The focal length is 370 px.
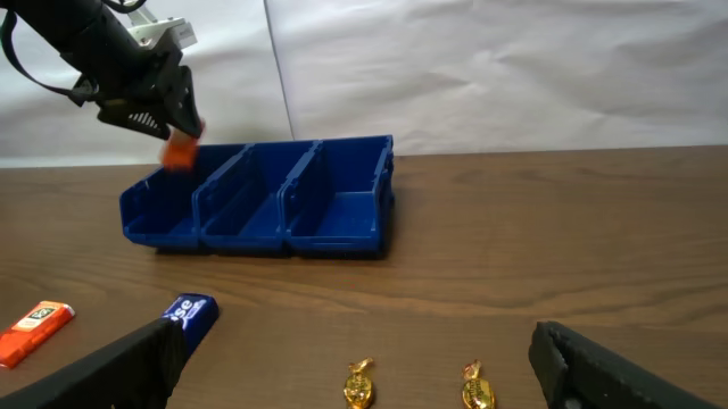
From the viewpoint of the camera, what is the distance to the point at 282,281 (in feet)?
1.26

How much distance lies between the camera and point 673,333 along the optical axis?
0.908 feet

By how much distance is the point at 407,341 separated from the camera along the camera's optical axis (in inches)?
11.81

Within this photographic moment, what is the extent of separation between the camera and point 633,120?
518 millimetres

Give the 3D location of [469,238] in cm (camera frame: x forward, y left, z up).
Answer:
(40.6, -11.7, -3.3)

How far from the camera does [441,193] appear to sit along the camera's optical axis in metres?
0.50

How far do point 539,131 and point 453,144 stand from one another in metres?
0.13

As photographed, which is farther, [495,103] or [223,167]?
[495,103]

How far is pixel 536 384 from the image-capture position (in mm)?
256

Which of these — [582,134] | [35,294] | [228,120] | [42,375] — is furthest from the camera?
[228,120]

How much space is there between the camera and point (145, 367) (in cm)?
7.9

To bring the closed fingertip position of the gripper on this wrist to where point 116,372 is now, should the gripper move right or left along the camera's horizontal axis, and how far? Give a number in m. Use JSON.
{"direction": "left", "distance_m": 0.047}

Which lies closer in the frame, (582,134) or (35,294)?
(35,294)

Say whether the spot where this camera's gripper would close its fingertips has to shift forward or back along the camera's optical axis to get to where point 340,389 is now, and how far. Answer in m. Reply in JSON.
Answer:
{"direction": "forward", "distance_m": 0.172}

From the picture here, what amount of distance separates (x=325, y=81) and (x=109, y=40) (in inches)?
11.97

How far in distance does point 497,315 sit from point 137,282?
375 mm

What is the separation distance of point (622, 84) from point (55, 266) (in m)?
0.77

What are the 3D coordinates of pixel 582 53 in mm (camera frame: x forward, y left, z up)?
(487, -291, 203)

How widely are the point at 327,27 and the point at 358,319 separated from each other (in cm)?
41.6

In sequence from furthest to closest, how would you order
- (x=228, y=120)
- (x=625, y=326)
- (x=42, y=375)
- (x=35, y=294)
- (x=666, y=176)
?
(x=228, y=120) > (x=666, y=176) > (x=35, y=294) > (x=42, y=375) > (x=625, y=326)

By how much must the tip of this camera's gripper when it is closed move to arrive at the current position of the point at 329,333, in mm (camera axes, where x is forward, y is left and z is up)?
(218, 28, -77)

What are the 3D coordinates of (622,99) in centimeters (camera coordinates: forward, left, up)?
(50.6, -35.7, 14.9)

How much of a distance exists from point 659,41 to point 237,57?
0.58 meters

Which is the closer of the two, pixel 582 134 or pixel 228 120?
pixel 582 134

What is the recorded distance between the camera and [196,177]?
53.1 cm

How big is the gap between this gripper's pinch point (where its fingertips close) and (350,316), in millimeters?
241

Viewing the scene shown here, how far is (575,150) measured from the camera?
0.55 m
